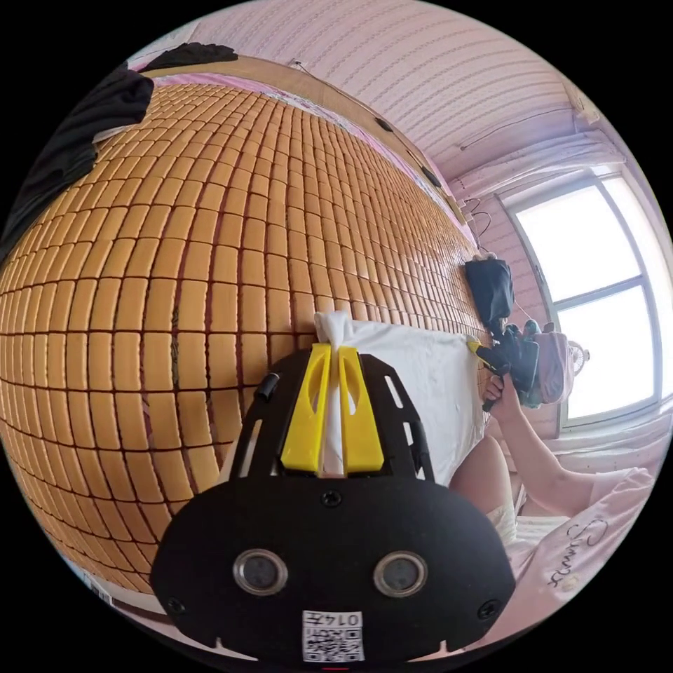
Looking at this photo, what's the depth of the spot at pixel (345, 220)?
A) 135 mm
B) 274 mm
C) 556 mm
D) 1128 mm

B

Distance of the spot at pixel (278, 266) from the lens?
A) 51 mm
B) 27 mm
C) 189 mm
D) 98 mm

C

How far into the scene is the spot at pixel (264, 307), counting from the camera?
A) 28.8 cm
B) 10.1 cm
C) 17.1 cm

C

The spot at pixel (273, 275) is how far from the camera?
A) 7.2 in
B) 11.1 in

A

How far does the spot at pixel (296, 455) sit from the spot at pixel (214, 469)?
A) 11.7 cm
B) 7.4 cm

A

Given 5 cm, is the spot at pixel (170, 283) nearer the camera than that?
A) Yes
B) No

B

